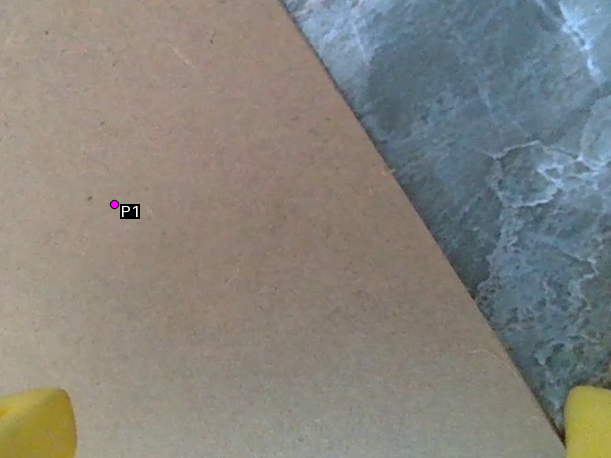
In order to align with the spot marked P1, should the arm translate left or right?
left
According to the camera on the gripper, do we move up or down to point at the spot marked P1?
up
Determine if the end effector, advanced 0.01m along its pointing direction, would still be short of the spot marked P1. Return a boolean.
true
